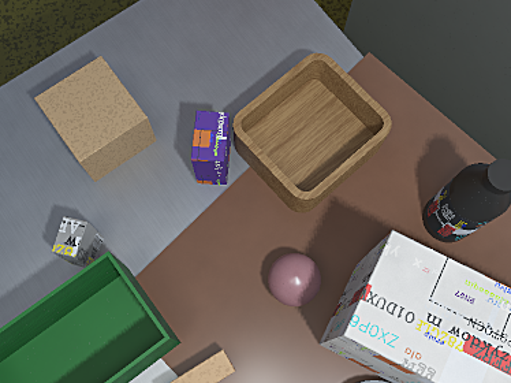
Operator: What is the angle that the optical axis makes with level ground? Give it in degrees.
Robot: 74
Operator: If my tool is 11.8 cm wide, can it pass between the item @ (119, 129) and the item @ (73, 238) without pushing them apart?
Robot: No.
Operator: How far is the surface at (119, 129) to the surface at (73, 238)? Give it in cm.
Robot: 12.7
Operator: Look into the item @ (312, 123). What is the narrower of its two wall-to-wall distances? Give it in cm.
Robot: 11.1
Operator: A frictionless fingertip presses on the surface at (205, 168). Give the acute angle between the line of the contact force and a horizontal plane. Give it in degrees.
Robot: 0
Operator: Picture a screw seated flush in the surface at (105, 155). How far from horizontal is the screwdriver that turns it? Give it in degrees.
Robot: 0
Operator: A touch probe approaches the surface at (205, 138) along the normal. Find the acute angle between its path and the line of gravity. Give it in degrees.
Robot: 0
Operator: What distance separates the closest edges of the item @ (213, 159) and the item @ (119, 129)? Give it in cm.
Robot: 5.4
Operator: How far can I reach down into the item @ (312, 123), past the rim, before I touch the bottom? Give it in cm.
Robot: 4.8
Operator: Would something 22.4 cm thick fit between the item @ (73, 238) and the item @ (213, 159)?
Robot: No.
